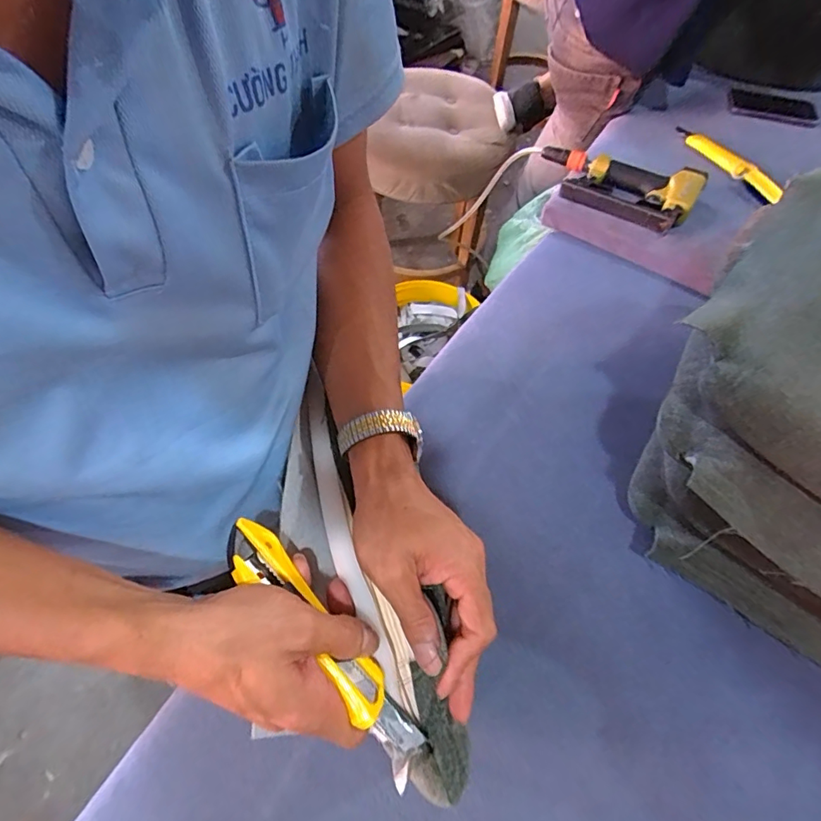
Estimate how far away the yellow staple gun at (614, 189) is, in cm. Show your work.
Opposite edges: (541, 156), (707, 181)
Actual size across the view ≈ 27.5 cm
Size in pixels = √((707 - 541)² + (181 - 156)²) = 168 px
Focal length ≈ 490 px
Depth = focal length × actual size / size in pixels = 490 × 27.5 / 168 = 80.2 cm
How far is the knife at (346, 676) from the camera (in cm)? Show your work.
Opposite edges: (233, 529), (413, 753)
Actual size across the view ≈ 17.1 cm
Size in pixels = √((413 - 233)² + (753 - 529)²) = 287 px
Depth = focal length × actual size / size in pixels = 490 × 17.1 / 287 = 29.2 cm
